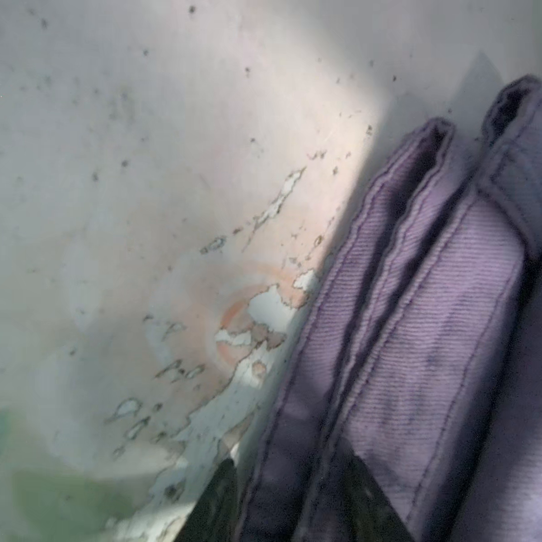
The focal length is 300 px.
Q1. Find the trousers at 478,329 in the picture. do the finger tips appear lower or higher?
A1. Lower.

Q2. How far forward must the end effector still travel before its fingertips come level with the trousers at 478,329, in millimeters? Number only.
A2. 20

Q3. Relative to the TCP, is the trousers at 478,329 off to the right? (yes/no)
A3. Yes.

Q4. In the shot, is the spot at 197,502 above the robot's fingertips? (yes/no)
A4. No.

